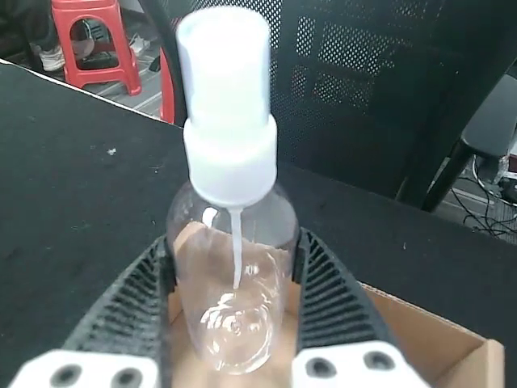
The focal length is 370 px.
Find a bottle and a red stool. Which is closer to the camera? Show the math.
Bottle: at (232, 222), depth ≈ 10.1 cm
Red stool: at (77, 77), depth ≈ 130.0 cm
Depths: 10.1 < 130.0
Closer to the camera: bottle
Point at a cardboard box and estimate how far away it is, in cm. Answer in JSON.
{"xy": [453, 357], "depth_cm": 17.0}
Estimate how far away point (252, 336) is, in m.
0.13
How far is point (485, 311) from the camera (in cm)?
21.4
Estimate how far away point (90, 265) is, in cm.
23.5
